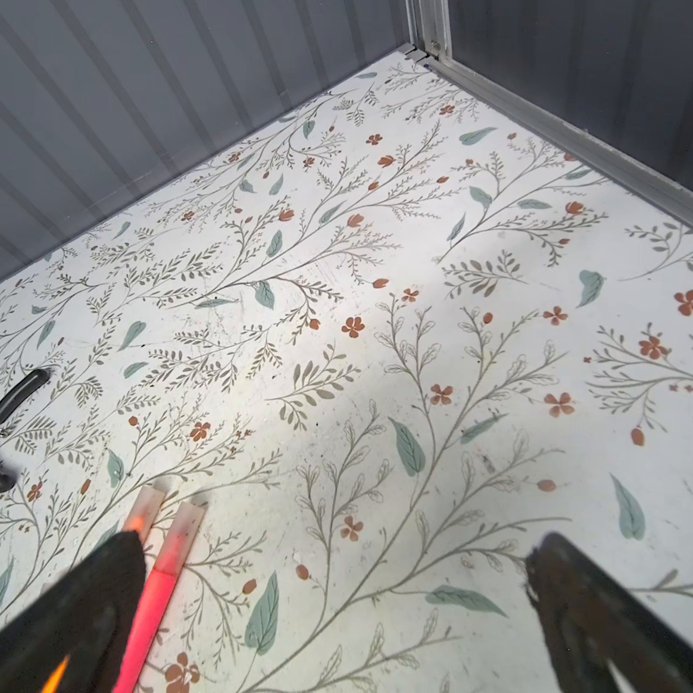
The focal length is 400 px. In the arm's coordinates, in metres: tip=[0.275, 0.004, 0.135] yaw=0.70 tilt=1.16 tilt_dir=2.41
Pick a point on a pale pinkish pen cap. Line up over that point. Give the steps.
Pale pinkish pen cap: pixel (186, 523)
Where the gripper would land: (417, 609)
Error right in the image: about -0.128 m
Error up in the image: about 0.044 m
Image right, in the arm's axes = (cos(yaw), sin(yaw)) = (cos(0.70), sin(0.70)) = (0.765, 0.644)
Image up, in the arm's axes = (-sin(yaw), cos(yaw)) = (-0.644, 0.765)
Move = error right * image right + error up * image up = -0.128 * (0.765, 0.644) + 0.044 * (-0.644, 0.765) = (-0.126, -0.049) m
Target = tip + move = (0.275, 0.004) + (-0.126, -0.049) = (0.149, -0.045) m
Distance to move = sqrt((-0.126)^2 + (-0.049)^2) = 0.135 m
Lined up already (within 0.02 m)? 0.135 >= 0.02, so no
